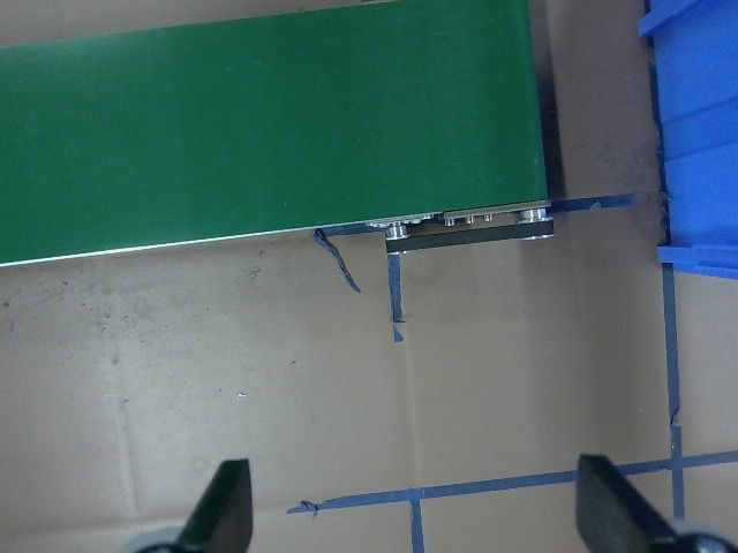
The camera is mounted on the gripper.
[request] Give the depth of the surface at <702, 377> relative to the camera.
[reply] 47.3 centimeters
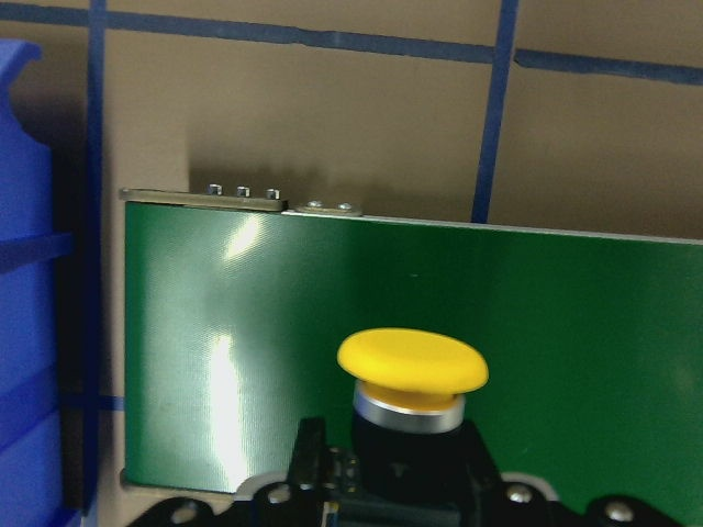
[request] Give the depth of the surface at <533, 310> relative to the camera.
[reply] 25.3 centimeters
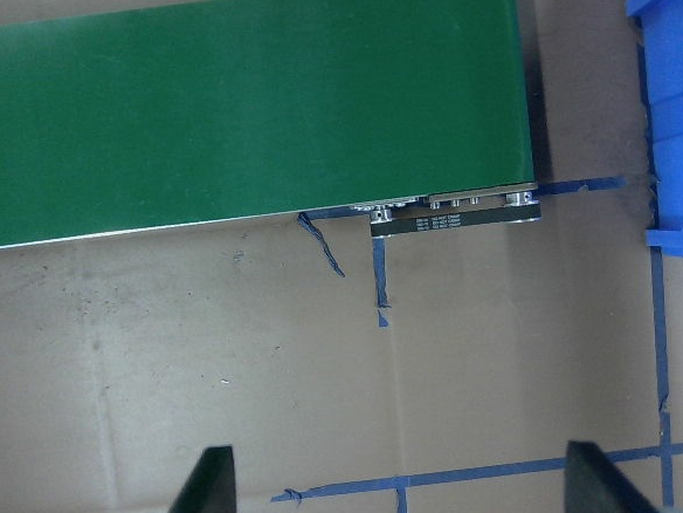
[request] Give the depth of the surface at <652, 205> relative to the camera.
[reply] 45.5 centimeters
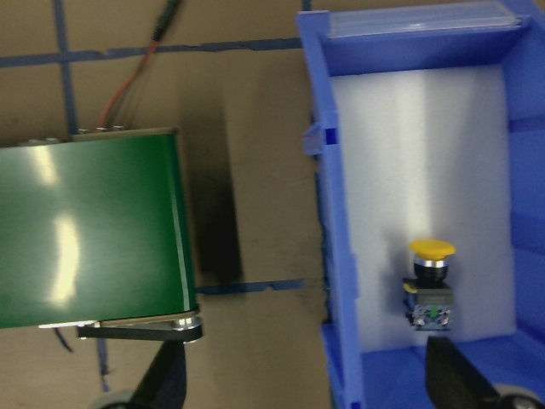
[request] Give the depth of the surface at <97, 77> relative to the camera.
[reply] 38.3 centimeters
